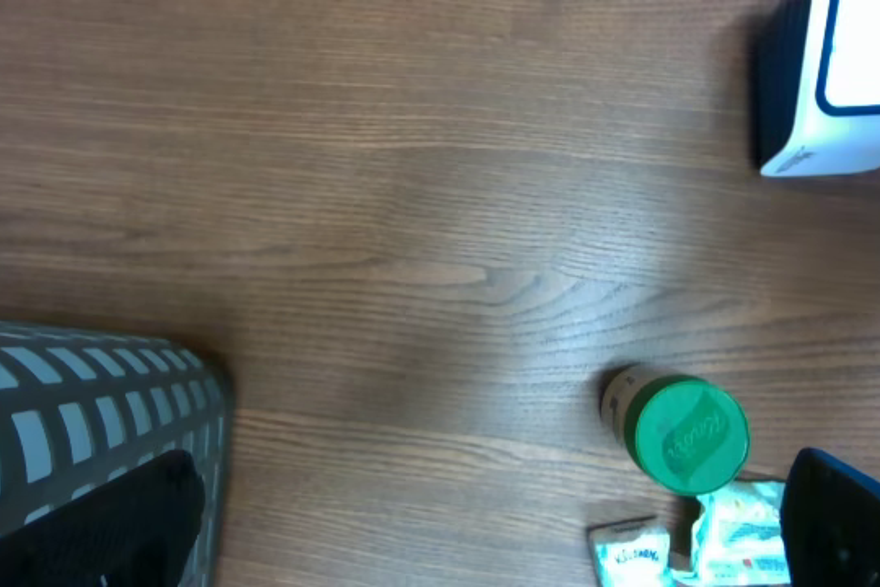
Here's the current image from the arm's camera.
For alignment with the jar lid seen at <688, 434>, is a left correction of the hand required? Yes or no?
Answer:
no
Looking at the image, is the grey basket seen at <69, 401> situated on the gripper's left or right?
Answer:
left
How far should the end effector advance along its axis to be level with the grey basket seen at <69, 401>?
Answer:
~3.6in
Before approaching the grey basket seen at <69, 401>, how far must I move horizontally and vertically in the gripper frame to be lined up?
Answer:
5.9in to the left, 2.1in down
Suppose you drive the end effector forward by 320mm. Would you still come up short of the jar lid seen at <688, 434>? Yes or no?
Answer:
no
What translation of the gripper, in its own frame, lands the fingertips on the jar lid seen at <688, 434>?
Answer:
5.1in to the right, 5.1in down, 6.4in forward
